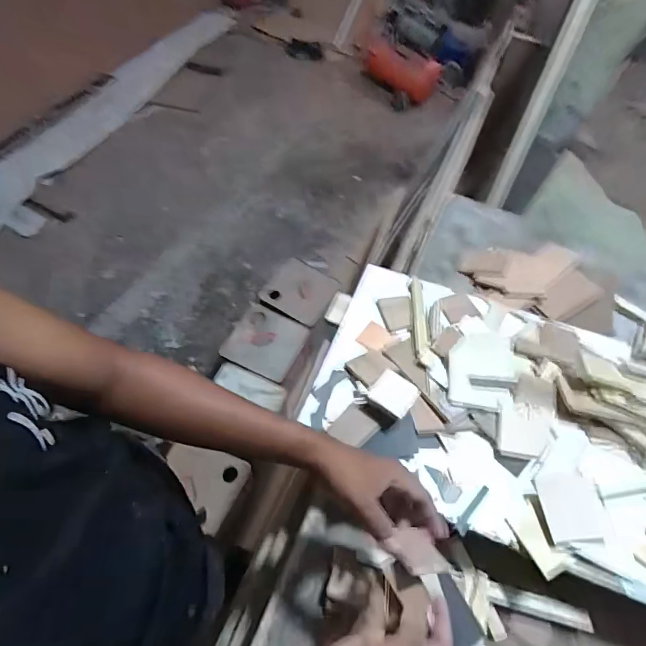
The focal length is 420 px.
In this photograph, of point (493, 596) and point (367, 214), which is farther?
point (367, 214)

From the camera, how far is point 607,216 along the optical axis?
5.804 ft

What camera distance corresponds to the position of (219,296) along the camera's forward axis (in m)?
1.732

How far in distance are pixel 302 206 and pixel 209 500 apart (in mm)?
1476

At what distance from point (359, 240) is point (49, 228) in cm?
139.9

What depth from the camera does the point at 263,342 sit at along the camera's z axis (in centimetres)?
136.4

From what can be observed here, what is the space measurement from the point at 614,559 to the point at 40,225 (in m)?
2.104

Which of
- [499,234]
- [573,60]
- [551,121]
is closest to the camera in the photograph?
[499,234]

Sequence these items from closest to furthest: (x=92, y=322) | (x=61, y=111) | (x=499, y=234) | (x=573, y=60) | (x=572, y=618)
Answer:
(x=572, y=618)
(x=499, y=234)
(x=573, y=60)
(x=92, y=322)
(x=61, y=111)

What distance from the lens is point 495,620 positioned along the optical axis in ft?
1.849

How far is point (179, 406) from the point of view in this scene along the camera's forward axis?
443 mm

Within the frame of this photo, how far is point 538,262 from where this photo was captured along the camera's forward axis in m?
0.854

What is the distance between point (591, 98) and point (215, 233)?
143.1 centimetres

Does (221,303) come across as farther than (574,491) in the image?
Yes

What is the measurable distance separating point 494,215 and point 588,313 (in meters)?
0.301

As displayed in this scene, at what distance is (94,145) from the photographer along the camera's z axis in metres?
2.119

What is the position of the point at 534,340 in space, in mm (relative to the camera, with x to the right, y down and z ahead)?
(345, 29, 683)

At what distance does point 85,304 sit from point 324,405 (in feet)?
4.628

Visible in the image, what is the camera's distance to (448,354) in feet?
2.140

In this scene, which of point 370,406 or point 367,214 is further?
point 367,214

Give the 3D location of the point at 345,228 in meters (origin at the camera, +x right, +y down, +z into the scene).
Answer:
(0.113, -0.483, 2.143)

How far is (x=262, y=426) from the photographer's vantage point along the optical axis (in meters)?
0.458

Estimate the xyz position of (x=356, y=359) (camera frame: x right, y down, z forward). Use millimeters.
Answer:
(53, 58, 669)
